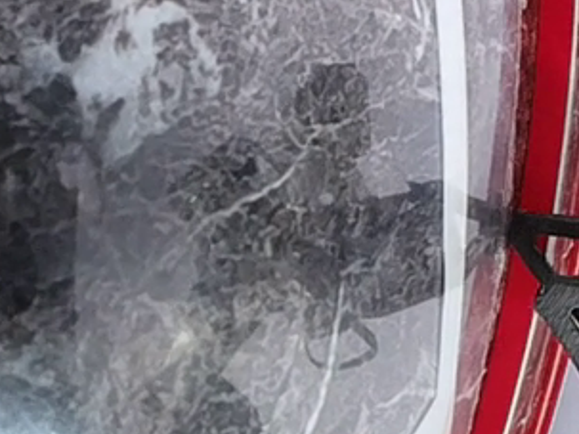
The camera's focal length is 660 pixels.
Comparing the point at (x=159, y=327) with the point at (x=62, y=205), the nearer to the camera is the point at (x=62, y=205).
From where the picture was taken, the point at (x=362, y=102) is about 16.6 centimetres away.
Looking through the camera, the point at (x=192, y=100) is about 11.2 centimetres away.
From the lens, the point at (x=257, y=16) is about 12.3 centimetres away.
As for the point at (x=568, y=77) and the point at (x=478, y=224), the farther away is the point at (x=568, y=77).
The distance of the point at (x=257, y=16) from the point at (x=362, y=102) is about 5.0 centimetres.
